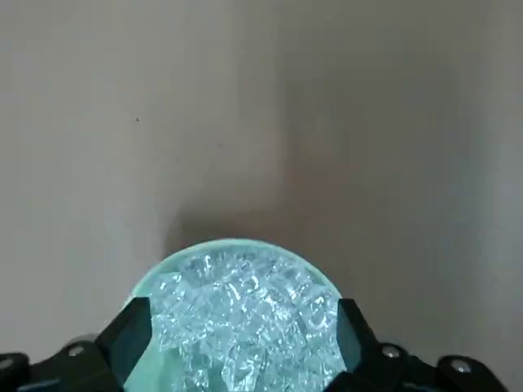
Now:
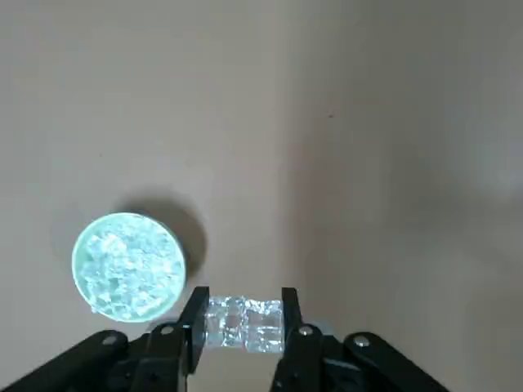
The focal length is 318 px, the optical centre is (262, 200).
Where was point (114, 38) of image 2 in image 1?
out of view
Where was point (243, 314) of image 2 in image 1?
moved
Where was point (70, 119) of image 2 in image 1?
[77, 58]
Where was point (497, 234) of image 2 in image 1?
out of view
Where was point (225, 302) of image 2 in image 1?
moved
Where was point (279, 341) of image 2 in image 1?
moved
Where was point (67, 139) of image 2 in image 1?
[74, 97]
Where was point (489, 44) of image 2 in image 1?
out of view
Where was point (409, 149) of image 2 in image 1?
out of view
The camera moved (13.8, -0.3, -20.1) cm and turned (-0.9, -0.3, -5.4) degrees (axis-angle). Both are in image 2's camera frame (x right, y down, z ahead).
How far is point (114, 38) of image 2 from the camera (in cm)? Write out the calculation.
Same point in image 1: out of view, so can't triangulate
Depth by eye: about 39.5 cm
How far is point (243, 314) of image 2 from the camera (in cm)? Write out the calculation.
Same point in image 1: it moved, so can't triangulate
Depth by eye: about 14.0 cm
